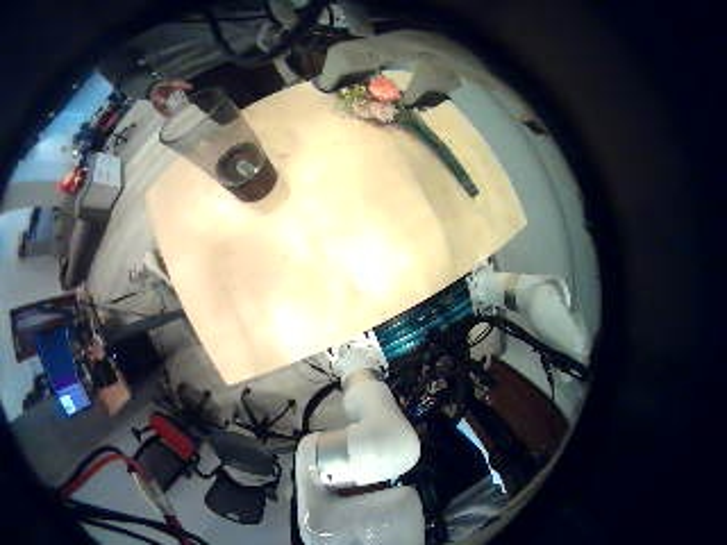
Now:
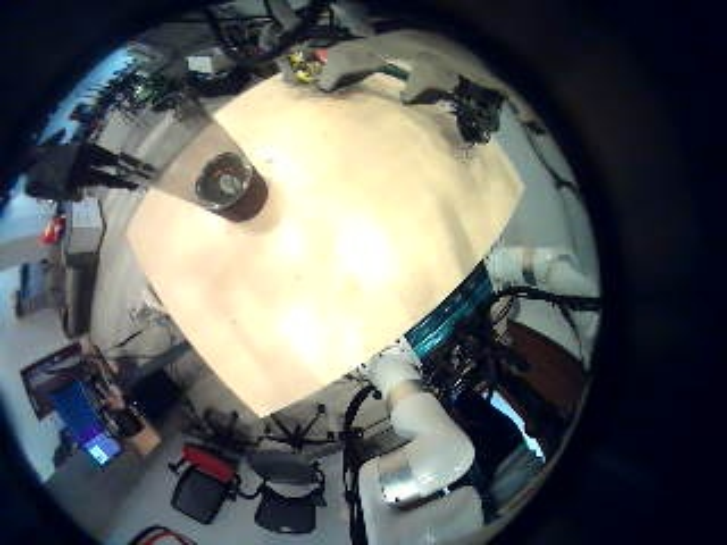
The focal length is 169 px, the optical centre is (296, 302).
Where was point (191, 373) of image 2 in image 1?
[175, 343]
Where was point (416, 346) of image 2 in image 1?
[385, 347]
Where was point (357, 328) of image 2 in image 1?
[330, 314]
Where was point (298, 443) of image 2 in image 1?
[264, 435]
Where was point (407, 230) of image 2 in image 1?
[391, 236]
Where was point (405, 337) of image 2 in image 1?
[374, 332]
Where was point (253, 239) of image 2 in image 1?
[257, 219]
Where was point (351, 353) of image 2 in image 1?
[320, 336]
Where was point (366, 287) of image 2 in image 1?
[344, 278]
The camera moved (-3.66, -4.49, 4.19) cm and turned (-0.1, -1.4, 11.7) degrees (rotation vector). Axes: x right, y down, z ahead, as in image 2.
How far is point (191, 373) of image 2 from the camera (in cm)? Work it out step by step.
Match in image 1: (175, 343)
Lens distortion: too large to triangulate
Depth by eye ≈ 136.9 cm
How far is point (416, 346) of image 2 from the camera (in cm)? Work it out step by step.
Match in image 1: (385, 347)
Lens distortion: too large to triangulate
Depth by eye ≈ 38.4 cm
